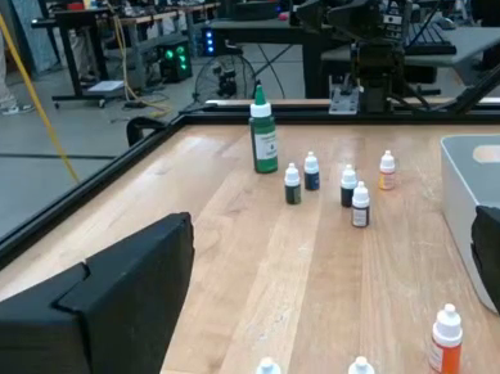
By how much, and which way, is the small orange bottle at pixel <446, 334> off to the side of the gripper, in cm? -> right: 8.7 centimeters
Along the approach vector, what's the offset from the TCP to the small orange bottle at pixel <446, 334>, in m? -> about 0.108 meters
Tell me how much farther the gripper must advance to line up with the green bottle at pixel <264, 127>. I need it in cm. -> about 43.3 centimeters
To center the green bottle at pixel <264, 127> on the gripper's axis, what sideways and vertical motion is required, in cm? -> left: 4.8 centimeters and down: 11.0 centimeters
